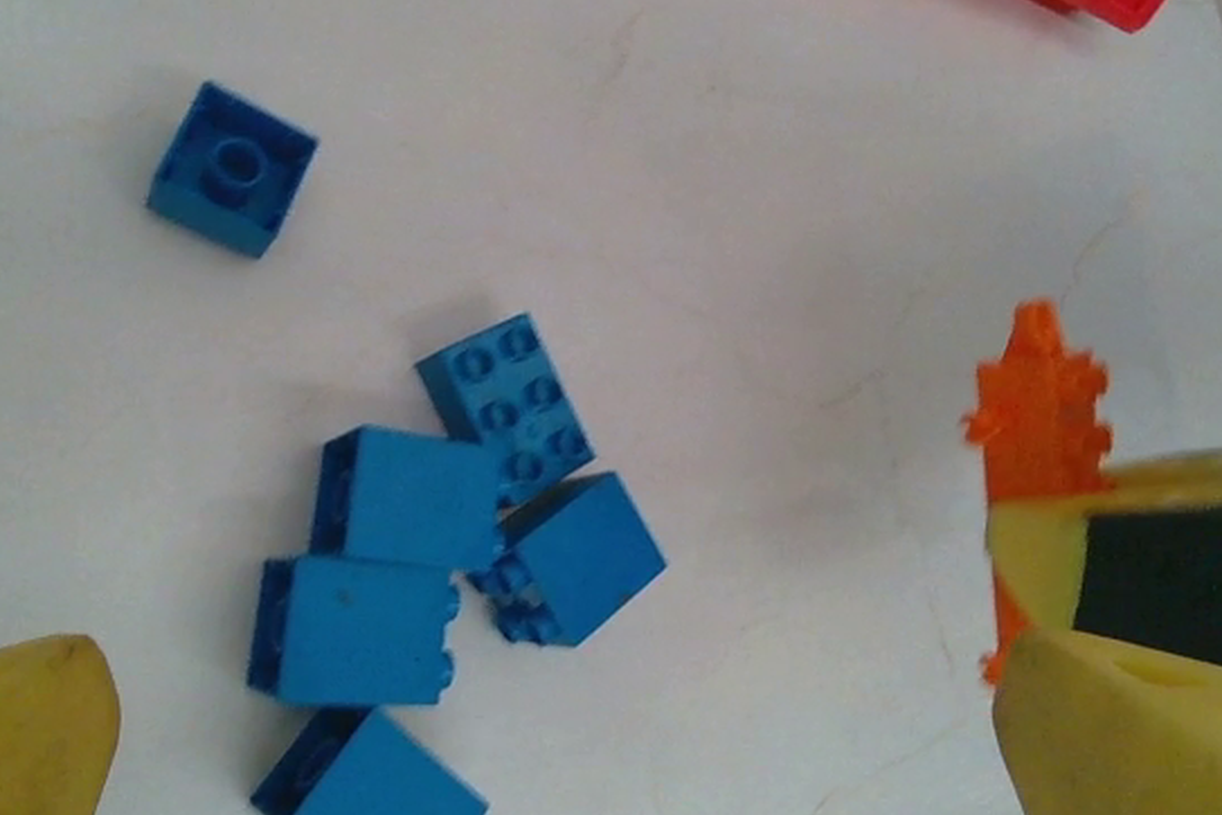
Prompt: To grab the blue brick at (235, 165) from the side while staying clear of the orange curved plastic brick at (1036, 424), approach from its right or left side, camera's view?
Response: Left.

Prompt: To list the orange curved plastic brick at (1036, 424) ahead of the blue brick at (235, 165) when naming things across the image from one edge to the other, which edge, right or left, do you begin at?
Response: Right.

